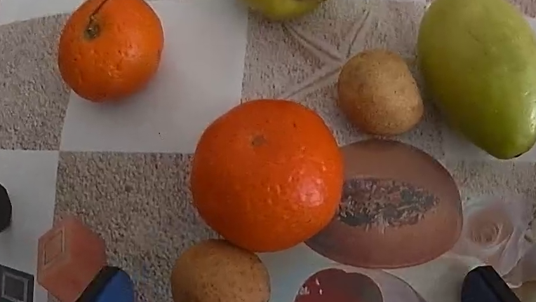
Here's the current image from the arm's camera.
Edge to edge, the small brown fruit at [378, 93] spans 2 cm.
From where the picture was taken, the small brown fruit at [378, 93] is about 10 cm away.
